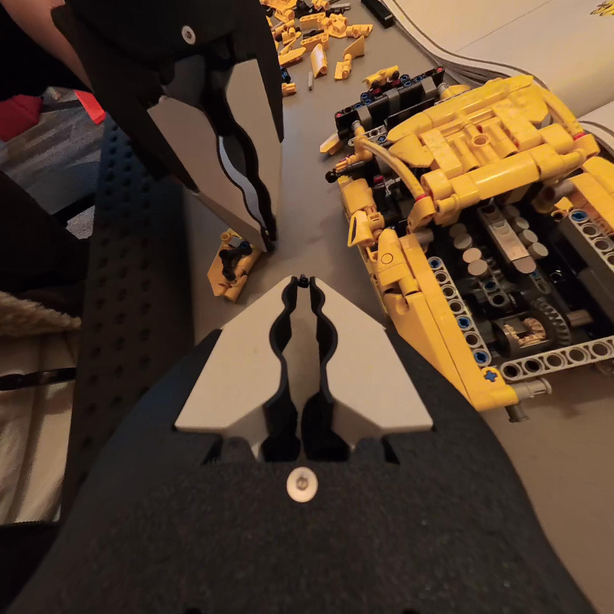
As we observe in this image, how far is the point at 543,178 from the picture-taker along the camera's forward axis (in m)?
0.107

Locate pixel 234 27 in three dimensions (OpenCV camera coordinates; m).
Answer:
(-0.035, -0.135, 0.124)

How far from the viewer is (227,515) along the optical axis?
0.149ft

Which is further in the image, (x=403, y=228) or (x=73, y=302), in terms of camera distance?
(x=73, y=302)

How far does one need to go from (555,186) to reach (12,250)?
1.207 feet

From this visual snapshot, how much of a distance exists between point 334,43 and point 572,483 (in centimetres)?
41.5

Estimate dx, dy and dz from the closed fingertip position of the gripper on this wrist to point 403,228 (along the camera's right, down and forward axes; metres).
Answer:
(0.059, -0.032, 0.002)

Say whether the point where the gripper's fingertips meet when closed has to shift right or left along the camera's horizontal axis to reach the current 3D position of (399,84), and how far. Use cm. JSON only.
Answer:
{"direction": "right", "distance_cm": 7.3}

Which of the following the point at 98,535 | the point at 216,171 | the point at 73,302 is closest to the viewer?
the point at 98,535

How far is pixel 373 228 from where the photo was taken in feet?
0.490

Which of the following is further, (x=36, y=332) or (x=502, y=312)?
(x=36, y=332)

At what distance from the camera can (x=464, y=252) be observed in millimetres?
133

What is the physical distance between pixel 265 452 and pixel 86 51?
0.688 feet

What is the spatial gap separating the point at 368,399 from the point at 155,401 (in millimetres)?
57

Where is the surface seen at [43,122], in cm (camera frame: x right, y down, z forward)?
(-215.6, -150.9, 211.2)

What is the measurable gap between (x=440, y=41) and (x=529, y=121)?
200mm

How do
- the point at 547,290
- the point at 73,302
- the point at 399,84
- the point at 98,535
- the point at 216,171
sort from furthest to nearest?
1. the point at 73,302
2. the point at 399,84
3. the point at 216,171
4. the point at 547,290
5. the point at 98,535

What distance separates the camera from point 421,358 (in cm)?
8.3

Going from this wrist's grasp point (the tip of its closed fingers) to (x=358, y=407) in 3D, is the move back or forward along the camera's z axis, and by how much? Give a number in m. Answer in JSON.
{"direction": "back", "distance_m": 0.085}

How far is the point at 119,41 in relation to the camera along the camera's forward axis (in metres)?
0.104

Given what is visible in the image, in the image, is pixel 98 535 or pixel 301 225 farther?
pixel 301 225

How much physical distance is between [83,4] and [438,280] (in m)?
0.184

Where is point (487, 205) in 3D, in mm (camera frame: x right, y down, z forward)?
(89, -50, 127)

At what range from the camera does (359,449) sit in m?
0.058

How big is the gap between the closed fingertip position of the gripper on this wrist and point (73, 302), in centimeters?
22.2

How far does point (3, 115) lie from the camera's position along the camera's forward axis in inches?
80.86

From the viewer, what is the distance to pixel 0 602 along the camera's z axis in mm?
139
